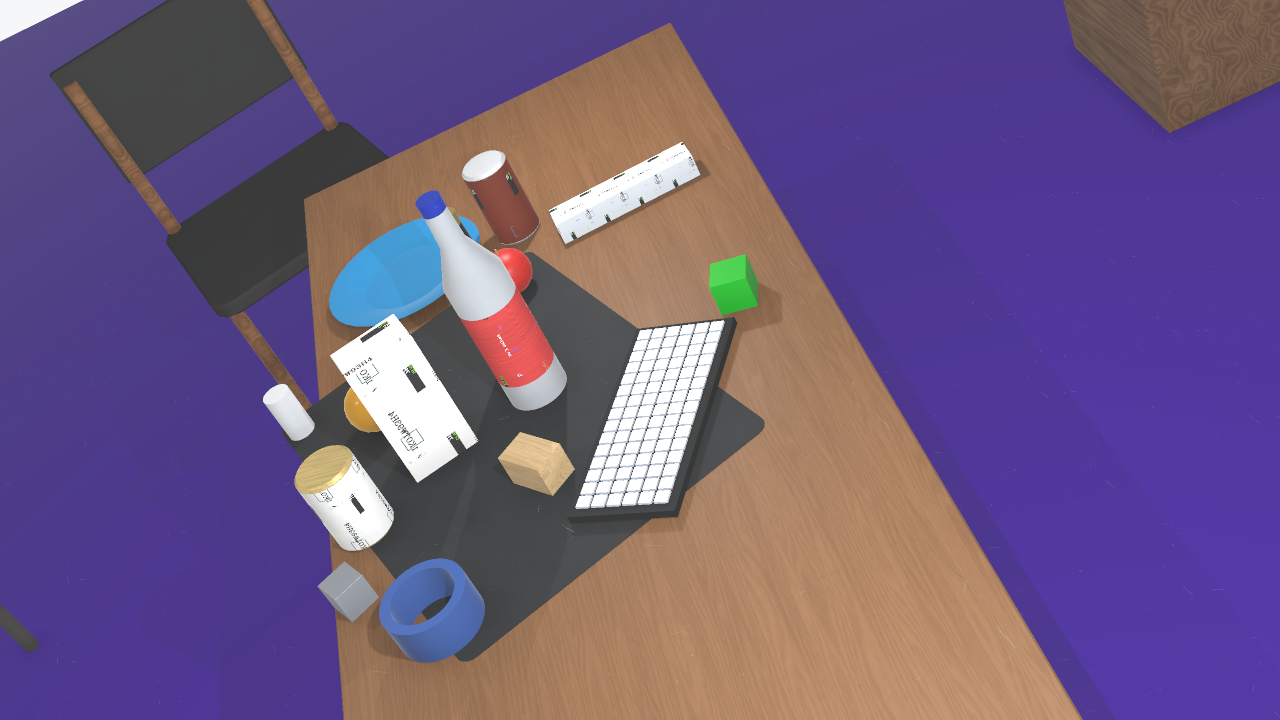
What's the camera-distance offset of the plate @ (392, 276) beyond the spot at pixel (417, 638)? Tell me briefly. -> Approximately 63 centimeters.
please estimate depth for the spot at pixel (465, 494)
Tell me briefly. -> Depth: 178 centimeters.
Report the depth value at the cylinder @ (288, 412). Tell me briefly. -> Roughly 197 centimeters from the viewpoint.
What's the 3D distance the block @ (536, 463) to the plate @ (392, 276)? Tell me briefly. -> My estimate is 60 centimeters.
